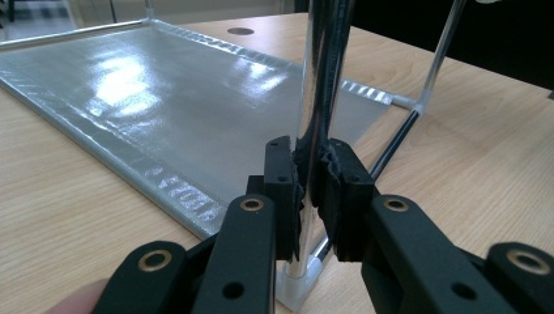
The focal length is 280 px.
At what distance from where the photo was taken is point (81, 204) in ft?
0.59

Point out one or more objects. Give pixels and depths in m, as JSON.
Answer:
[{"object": "shiny upright post", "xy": [320, 79], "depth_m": 0.075}]

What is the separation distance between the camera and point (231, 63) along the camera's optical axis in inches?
15.27

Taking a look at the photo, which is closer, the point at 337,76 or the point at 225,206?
the point at 337,76

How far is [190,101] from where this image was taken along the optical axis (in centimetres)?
29.5

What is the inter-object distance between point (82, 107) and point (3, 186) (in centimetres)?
10.6

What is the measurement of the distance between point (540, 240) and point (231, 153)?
22.0cm

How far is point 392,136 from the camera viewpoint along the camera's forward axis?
0.27 meters

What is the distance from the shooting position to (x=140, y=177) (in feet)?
0.66

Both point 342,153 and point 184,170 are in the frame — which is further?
point 184,170

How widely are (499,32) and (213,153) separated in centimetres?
84.5

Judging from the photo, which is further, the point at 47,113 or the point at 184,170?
the point at 47,113

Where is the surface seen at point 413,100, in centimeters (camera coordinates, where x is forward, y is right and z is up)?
(32.5, 15.7, 6.6)

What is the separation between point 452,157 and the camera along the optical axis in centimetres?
24.9

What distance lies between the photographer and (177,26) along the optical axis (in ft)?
1.65

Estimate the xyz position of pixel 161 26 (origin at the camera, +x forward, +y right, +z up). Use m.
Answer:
(0.503, -0.206, 0.233)

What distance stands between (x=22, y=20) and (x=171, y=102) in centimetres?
357.3

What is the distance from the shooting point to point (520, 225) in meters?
0.19
